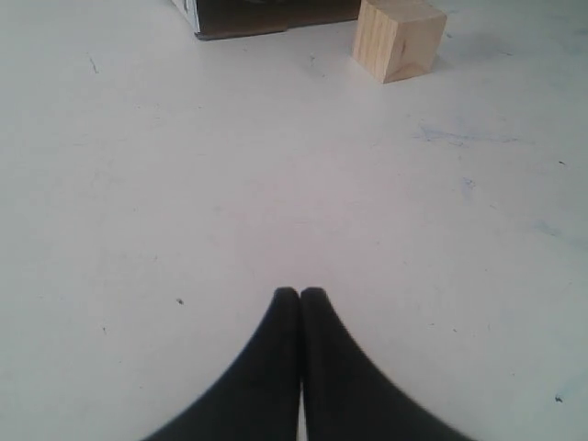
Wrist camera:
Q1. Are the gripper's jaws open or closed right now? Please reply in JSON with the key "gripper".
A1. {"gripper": "closed"}

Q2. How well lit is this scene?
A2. The scene is brightly and fairly evenly lit, with only soft shadows.

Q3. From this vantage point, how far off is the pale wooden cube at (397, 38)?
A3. 0.417 m

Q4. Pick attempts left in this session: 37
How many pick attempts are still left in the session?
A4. 37 pick attempts

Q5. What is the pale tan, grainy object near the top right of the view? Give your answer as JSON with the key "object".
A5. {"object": "wooden block"}

